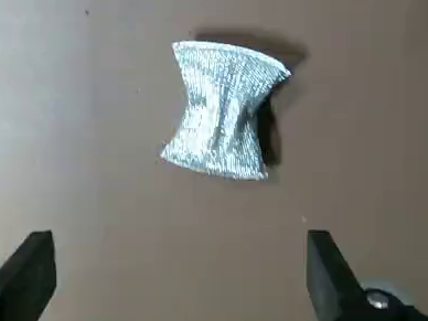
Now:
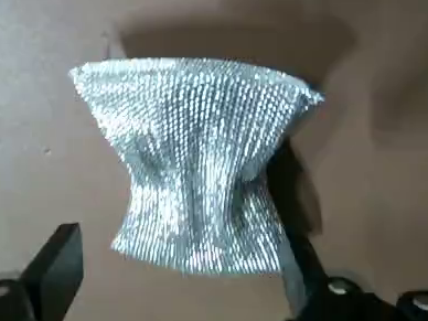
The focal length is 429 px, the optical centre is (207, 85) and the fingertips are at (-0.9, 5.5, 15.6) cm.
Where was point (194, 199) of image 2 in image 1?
[221, 119]
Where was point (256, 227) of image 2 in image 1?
[248, 142]
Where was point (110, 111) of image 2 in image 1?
[189, 66]
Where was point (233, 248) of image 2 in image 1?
[235, 155]
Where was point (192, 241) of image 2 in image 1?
[215, 145]
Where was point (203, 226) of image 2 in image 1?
[222, 136]
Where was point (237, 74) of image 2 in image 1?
[252, 56]
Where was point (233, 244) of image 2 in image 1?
[236, 152]
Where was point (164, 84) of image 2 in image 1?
[221, 54]
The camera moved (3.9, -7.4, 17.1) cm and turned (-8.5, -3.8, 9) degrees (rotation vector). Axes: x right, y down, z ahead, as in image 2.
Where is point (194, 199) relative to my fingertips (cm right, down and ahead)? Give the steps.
Match in image 1: (221, 119)
Lens distortion: small
With the camera's turn undone = (221, 119) rotated by (8.5, 3.8, -9) degrees = (250, 51)
Disparity in y = 51 - 199 = -148 px
Pixels from centre = 51 - 85 = -34 px
Depth = (focal length * move down - pixels from centre * move ahead) / disparity = (429 * (-7.4) - (-34) * 17.1) / (-148) = (-3174.6 - (-581.4)) / (-148) = -2593.2 / (-148) = 17.5 cm
Right of the camera = (x - centre x) * depth / focal length = (194 - 207) * 17.5 / 429 = -0.5 cm
Down from the camera = (y - centre y) * depth / focal length = (199 - 85) * 17.5 / 429 = 4.7 cm
Offset = (right, down, depth) - fingertips = (-0.5, 4.7, 17.5) - (-0.9, 5.5, 15.6) = (0.4, -0.8, 1.9) cm
Between the fingers? no
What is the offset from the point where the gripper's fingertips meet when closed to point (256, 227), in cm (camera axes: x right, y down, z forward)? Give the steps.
Match in image 1: (248, 142)
Lens distortion: small
With the camera's turn undone = (248, 142) rotated by (8.5, 3.8, -9) degrees = (280, 69)
Disparity in y = 69 - 227 = -158 px
Pixels from centre = 69 - 85 = -16 px
Depth = (focal length * move down - pixels from centre * move ahead) / disparity = (429 * (-7.4) - (-16) * 17.1) / (-158) = (-3174.6 - (-273.6)) / (-158) = -2901 / (-158) = 18.4 cm
Right of the camera = (x - centre x) * depth / focal length = (256 - 207) * 18.4 / 429 = 2.1 cm
Down from the camera = (y - centre y) * depth / focal length = (227 - 85) * 18.4 / 429 = 6.1 cm
Offset = (right, down, depth) - fingertips = (2.1, 6.1, 18.4) - (-0.9, 5.5, 15.6) = (3.0, 0.6, 2.8) cm
Between the fingers? no
